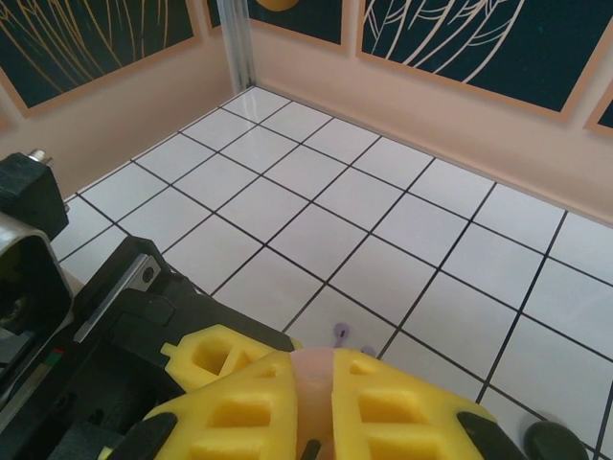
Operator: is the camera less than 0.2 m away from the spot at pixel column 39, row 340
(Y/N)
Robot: Y
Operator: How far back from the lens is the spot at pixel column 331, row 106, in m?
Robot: 0.732 m.
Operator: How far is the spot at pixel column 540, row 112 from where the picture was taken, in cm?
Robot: I'd say 50.3 cm.
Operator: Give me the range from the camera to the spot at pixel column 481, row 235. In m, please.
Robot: Around 0.501 m.
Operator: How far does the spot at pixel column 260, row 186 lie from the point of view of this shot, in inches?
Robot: Around 22.8 in.
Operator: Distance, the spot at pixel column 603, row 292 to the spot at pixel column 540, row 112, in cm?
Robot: About 24.3 cm.
